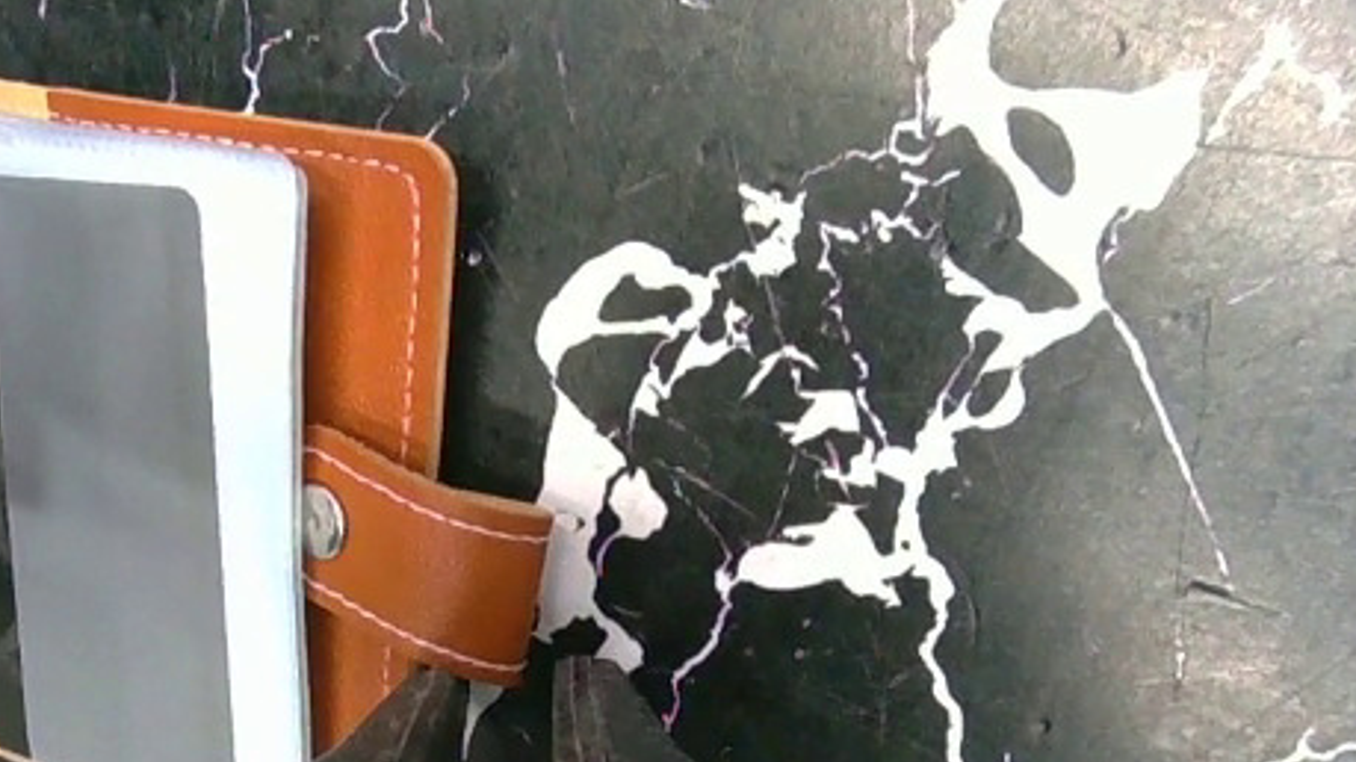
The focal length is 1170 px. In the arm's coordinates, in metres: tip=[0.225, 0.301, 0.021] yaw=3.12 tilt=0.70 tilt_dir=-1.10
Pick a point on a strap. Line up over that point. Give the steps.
Strap: pixel (420, 571)
Going straight down, the gripper lands at: (525, 662)
Error right in the picture ≈ -0.004 m
Error up in the picture ≈ 0.017 m
Picture right, in the arm's axes = (cos(yaw), sin(yaw)) = (cos(3.12), sin(3.12)) = (-1.000, 0.022)
Picture up, in the arm's axes = (-sin(yaw), cos(yaw)) = (-0.022, -1.000)
Move = error right × picture right + error up × picture up = -0.004 × (-1.000, 0.022) + 0.017 × (-0.022, -1.000) = (0.004, -0.017) m
New position = tip + move = (0.225, 0.301) + (0.004, -0.017) = (0.229, 0.284) m
Distance to move = √(0.004² + (-0.017)²) = 0.017 m
Lined up to begin with (within 0.02 m)? 0.017 < 0.02, so yes
